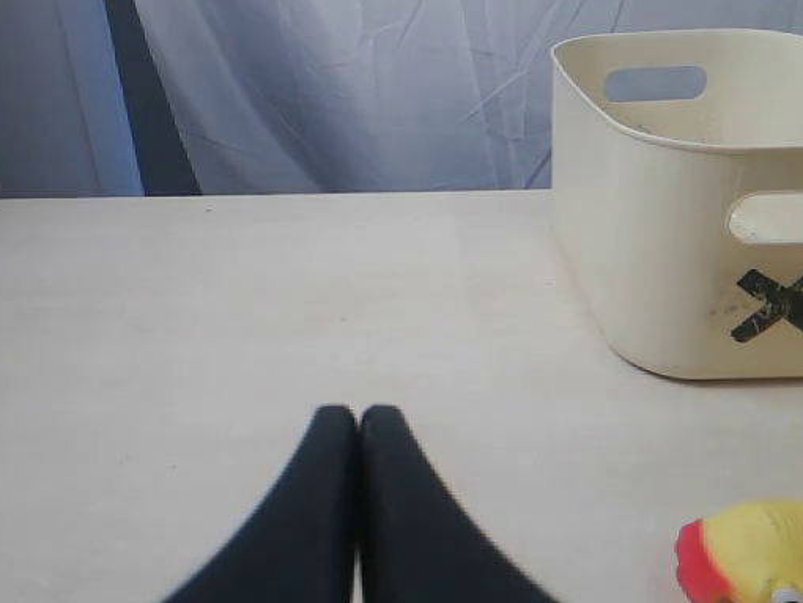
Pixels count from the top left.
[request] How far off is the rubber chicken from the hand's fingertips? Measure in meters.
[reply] 0.246
